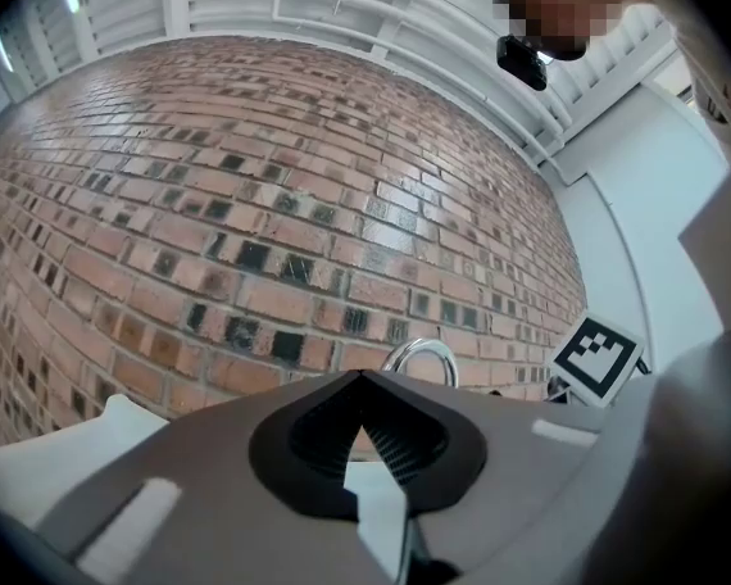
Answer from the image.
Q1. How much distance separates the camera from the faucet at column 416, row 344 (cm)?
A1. 24.5 cm.

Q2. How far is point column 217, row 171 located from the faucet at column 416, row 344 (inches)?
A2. Just about 18.7 in.

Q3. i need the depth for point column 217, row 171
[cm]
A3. The camera is 28.3 cm from point column 217, row 171.

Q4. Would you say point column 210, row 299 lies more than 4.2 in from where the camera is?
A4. yes

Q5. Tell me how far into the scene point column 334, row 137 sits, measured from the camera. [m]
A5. Close to 0.402 m.

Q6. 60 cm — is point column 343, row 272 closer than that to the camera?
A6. yes

